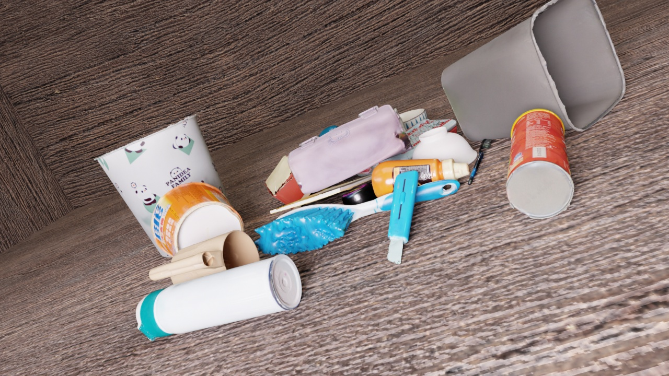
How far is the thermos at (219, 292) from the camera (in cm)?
61.0
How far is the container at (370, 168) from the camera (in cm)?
100.1
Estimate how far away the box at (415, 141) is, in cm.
95.4
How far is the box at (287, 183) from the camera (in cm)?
101.4
